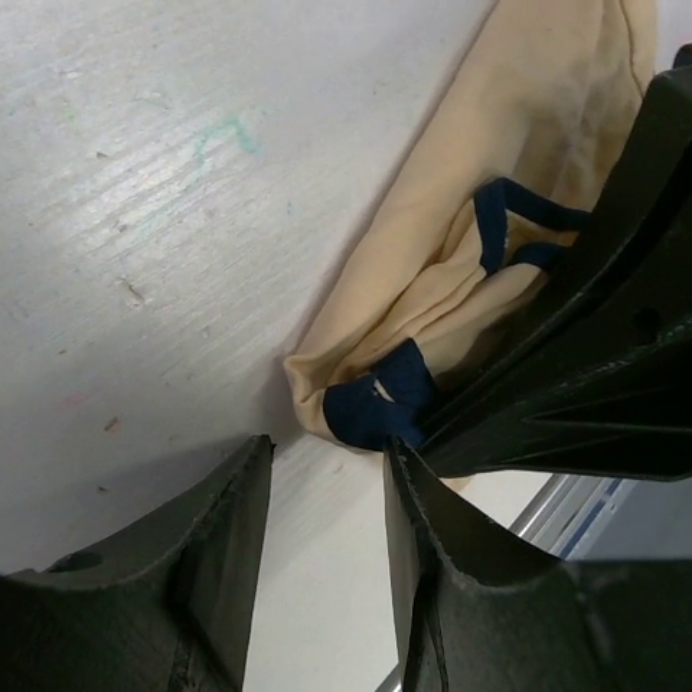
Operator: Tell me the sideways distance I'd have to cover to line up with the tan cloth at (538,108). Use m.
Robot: About 0.060 metres to the right, I think.
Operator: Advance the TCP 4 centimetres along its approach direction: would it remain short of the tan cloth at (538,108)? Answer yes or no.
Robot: Yes
